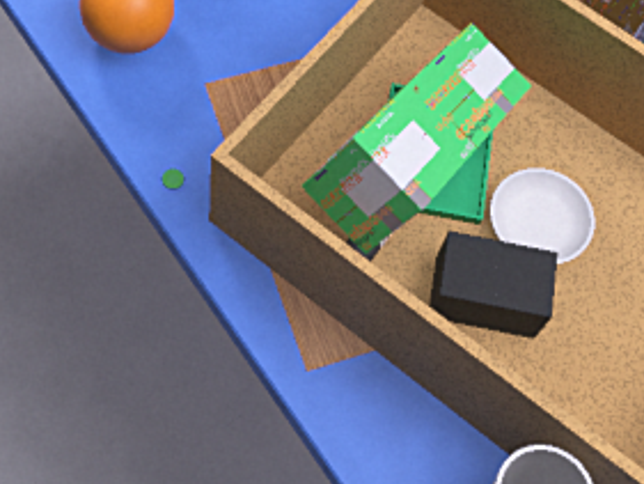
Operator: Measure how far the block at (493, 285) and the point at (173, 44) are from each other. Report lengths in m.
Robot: 0.358 meters
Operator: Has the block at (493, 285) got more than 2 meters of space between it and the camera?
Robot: no
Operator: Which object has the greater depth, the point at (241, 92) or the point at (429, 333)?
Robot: the point at (241, 92)
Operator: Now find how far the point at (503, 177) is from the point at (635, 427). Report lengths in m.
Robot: 0.231 meters
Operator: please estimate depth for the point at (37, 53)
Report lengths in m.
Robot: 1.038 meters
